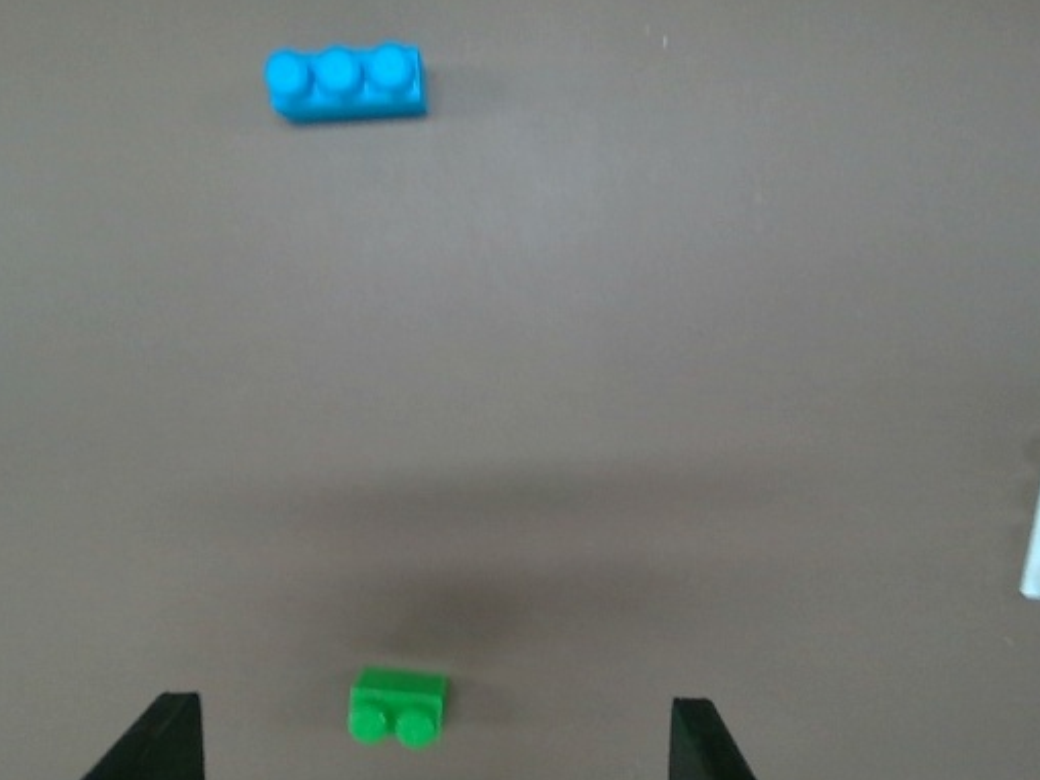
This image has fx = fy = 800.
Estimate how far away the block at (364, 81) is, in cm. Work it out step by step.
Real size ≈ 9.5 cm
Edges: (269, 87), (424, 78)
Apparent size = √((424 - 269)² + (87 - 78)²) = 155 px
Distance = focal length × real size / apparent size = 800 × 9.5 / 155 = 49.0 cm
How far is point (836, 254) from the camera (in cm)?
52.9
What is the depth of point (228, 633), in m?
0.58
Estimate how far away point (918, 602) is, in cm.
55.7
